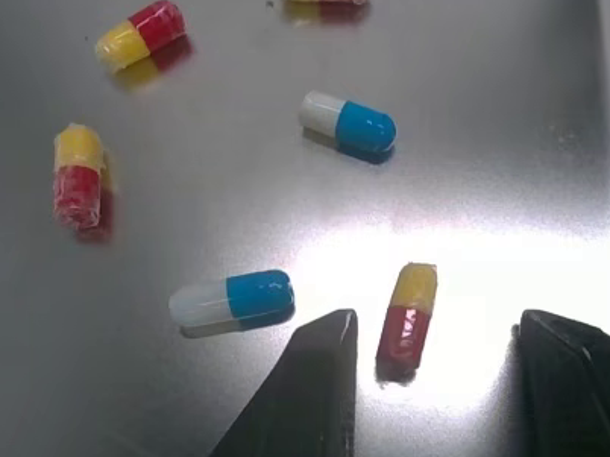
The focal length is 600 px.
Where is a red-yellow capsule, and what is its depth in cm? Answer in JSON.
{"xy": [408, 313], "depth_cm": 10.0}
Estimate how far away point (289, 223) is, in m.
0.11
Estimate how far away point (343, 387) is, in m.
0.08
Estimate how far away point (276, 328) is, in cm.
10.5
